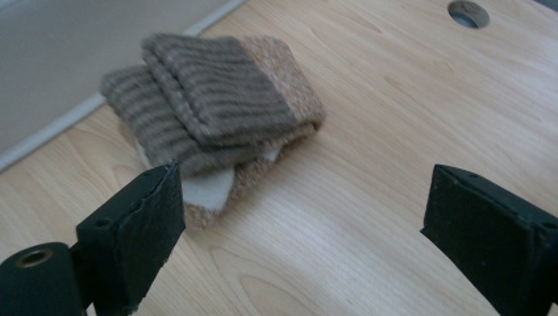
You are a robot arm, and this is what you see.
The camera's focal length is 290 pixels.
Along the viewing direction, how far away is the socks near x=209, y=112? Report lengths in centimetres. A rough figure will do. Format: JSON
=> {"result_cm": 15}
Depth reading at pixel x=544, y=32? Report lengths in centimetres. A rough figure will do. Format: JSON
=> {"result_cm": 33}
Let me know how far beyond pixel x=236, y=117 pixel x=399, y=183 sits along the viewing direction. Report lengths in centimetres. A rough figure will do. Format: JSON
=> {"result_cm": 8}
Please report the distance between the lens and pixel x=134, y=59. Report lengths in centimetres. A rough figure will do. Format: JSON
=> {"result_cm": 24}
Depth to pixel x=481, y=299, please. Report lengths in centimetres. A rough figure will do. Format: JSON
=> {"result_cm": 20}
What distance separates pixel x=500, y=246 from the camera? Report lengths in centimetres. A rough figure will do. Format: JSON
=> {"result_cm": 7}
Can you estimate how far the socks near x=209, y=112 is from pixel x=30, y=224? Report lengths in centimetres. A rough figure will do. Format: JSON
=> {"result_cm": 16}
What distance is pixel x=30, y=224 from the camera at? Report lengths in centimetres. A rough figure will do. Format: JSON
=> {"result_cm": 20}
